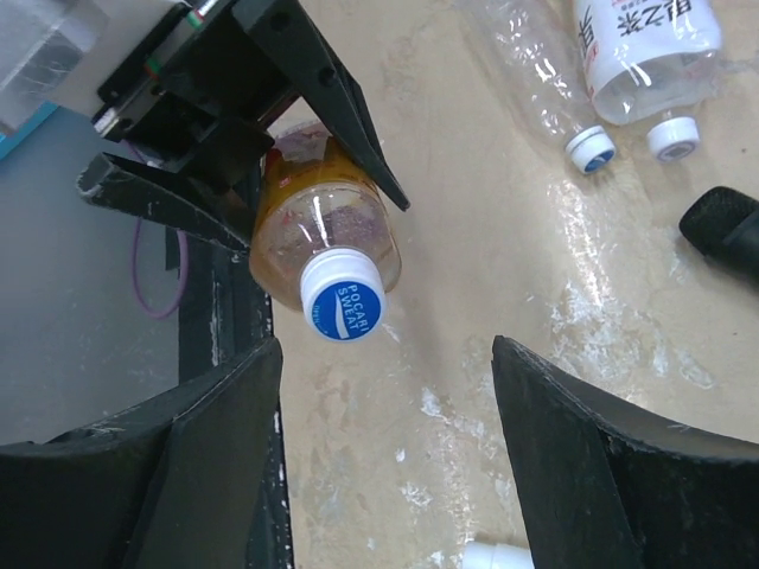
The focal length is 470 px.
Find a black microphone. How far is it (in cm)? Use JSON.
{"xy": [720, 224], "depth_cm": 29.5}
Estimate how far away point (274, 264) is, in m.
0.195
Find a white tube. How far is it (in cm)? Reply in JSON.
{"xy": [486, 551], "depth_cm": 31.0}
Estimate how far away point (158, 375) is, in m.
0.480
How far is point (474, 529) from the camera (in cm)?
33.7
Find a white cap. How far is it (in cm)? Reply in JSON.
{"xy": [340, 281], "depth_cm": 15.9}
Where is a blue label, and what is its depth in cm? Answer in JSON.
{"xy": [346, 311], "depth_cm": 16.4}
